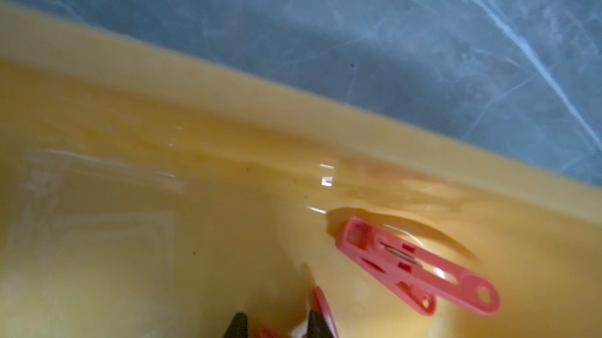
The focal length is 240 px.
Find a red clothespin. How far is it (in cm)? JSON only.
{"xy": [394, 260], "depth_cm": 9.1}
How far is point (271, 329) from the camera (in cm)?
9.8
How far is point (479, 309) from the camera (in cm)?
8.8
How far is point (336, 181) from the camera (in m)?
0.094
